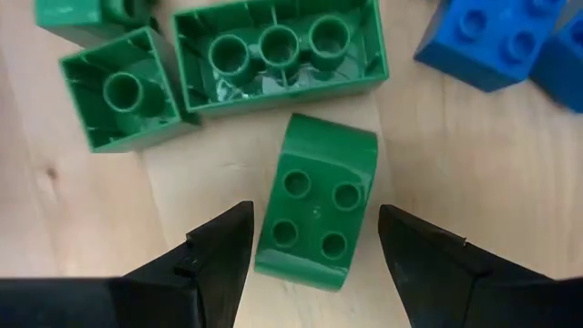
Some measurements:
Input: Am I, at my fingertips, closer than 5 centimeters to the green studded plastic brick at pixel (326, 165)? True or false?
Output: true
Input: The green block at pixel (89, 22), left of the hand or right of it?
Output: Hmm, left.
